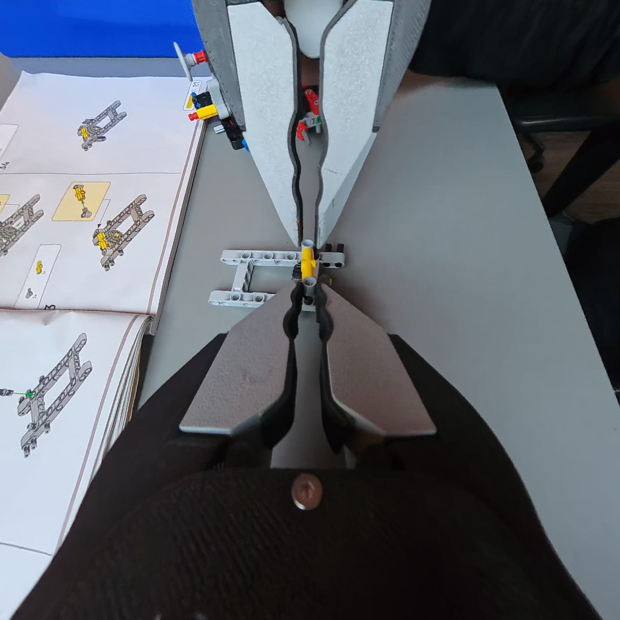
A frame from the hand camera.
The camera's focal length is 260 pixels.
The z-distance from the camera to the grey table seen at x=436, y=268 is 7.3 inches.
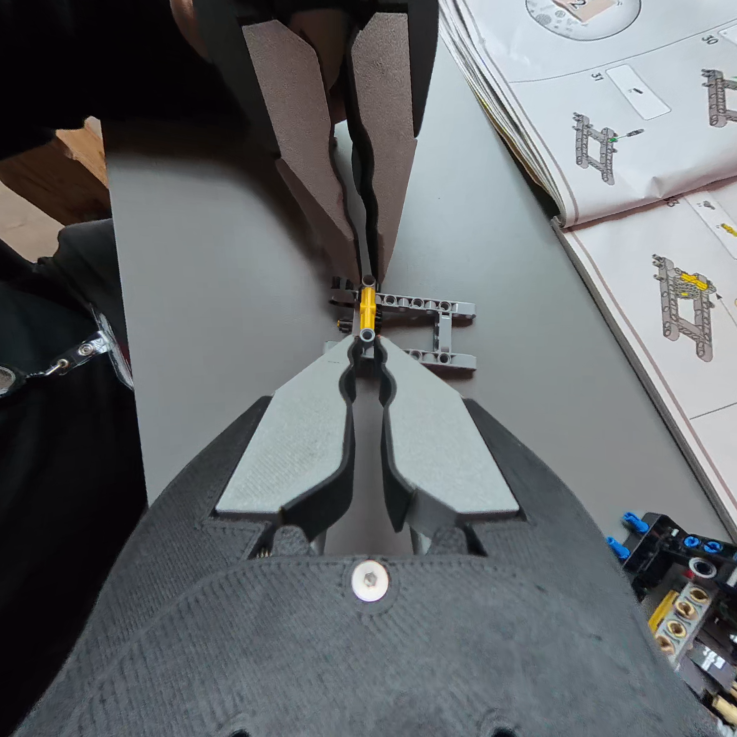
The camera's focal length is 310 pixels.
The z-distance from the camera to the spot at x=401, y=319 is 7.4 inches.
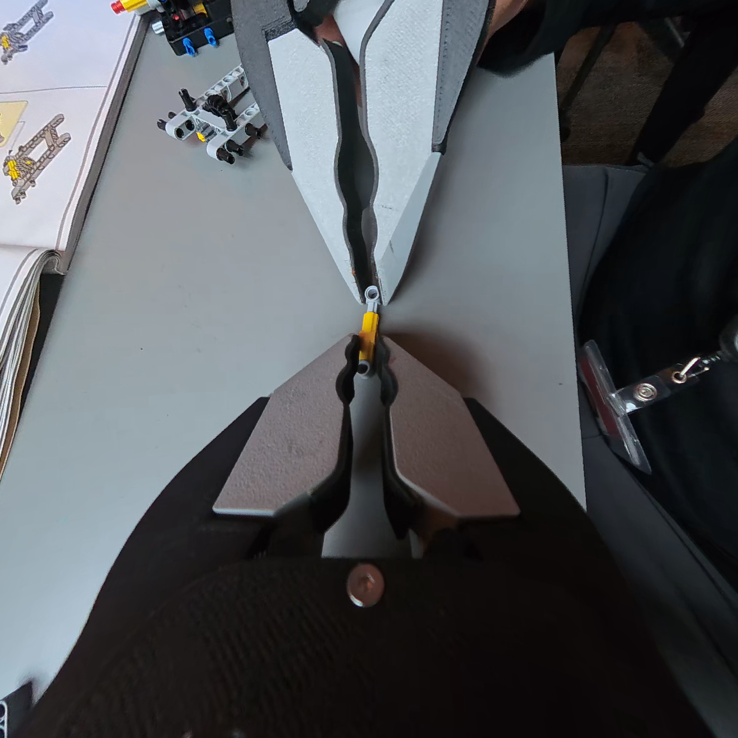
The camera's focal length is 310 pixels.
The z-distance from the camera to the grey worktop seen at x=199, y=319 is 6.6 inches.
